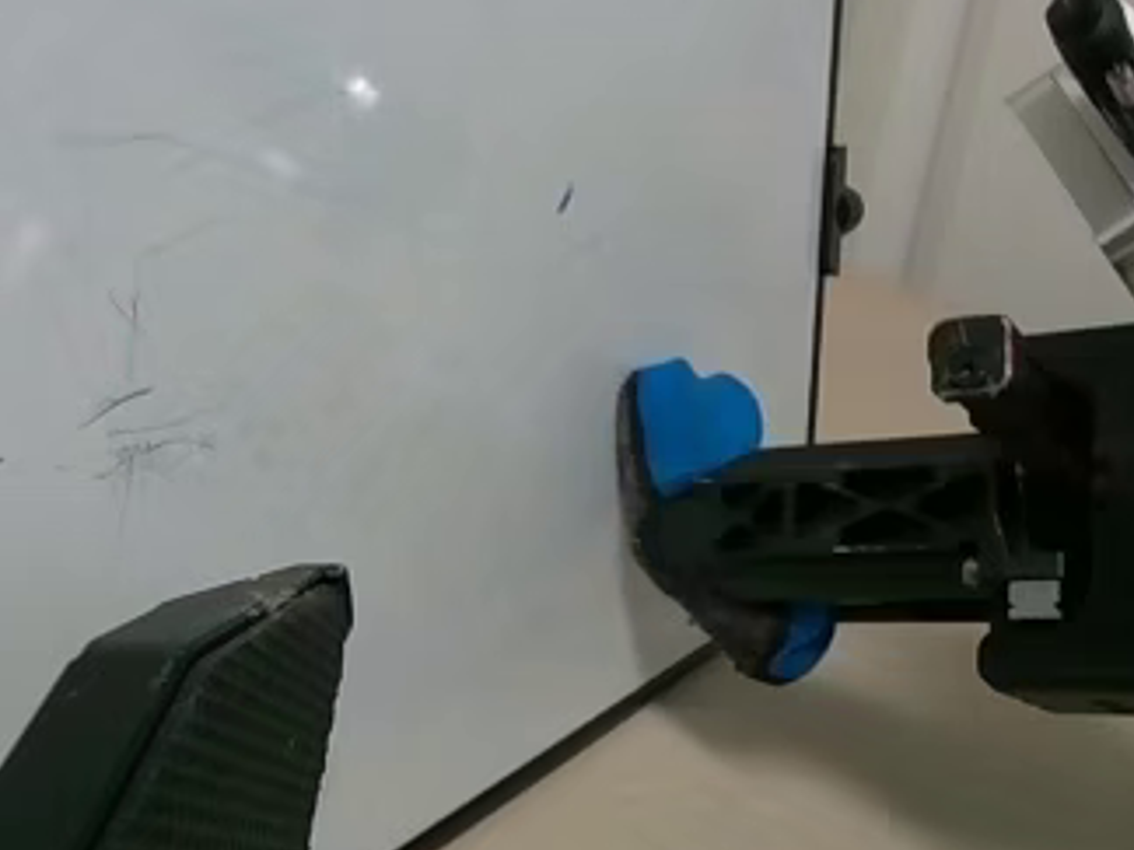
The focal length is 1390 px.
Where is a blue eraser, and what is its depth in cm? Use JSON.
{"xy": [701, 421], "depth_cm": 25.4}
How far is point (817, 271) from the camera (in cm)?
31.0
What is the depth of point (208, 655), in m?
0.079
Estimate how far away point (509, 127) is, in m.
0.205
